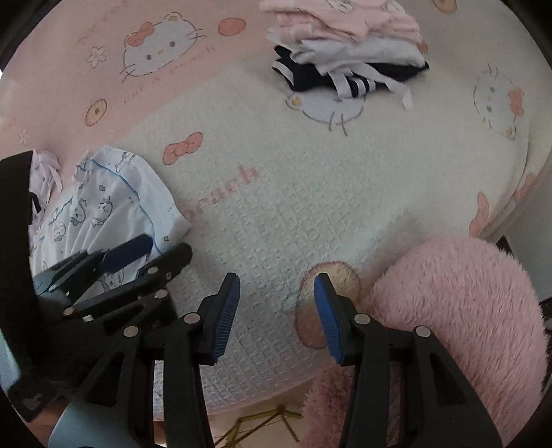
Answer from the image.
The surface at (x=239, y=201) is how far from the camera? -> Around 194 millimeters.
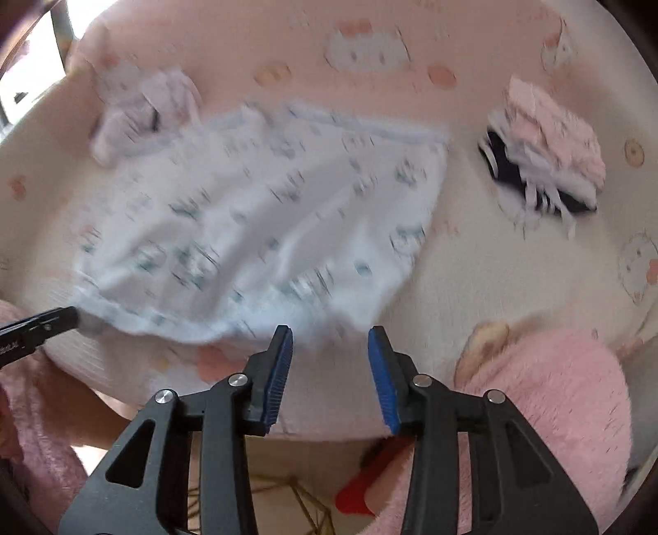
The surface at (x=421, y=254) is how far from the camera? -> Around 277 millimeters.
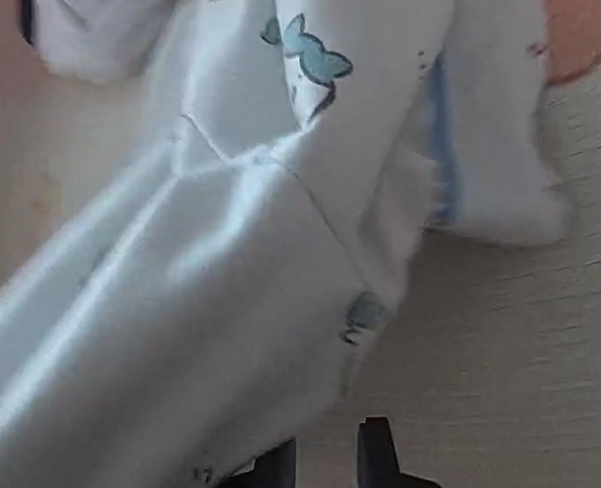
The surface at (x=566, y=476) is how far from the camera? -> Around 148 millimeters.
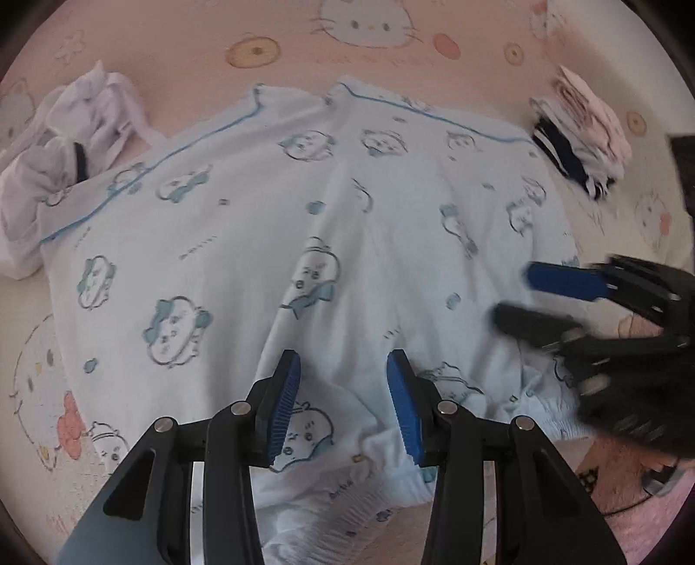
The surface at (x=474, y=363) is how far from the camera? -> Around 139 millimeters.
